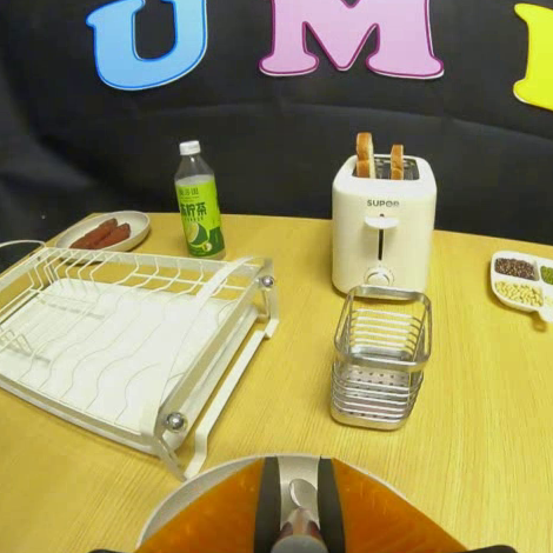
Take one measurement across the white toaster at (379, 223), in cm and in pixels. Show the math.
Real size: about 11.6 cm
Opposite edges: (332, 223), (432, 223)
Apparent size = 432 - 332 = 100 px
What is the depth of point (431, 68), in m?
0.554
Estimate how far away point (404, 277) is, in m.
0.456
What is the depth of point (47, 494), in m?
0.249
